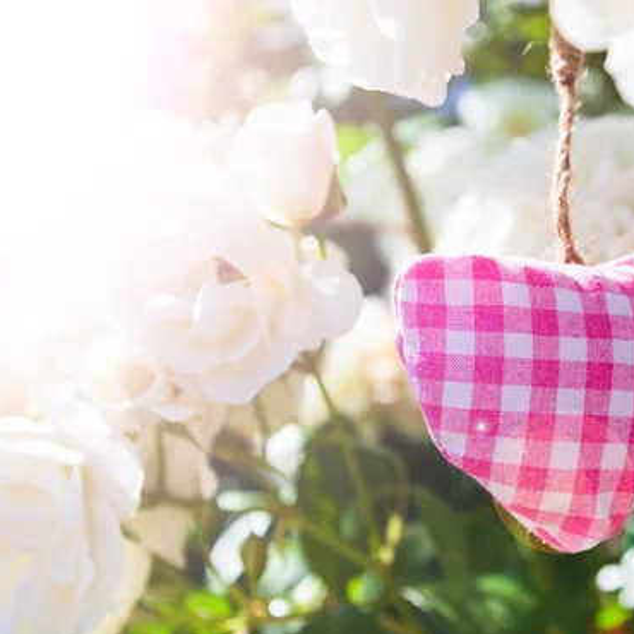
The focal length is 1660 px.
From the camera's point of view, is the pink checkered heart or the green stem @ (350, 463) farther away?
green stem
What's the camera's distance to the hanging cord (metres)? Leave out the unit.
0.363
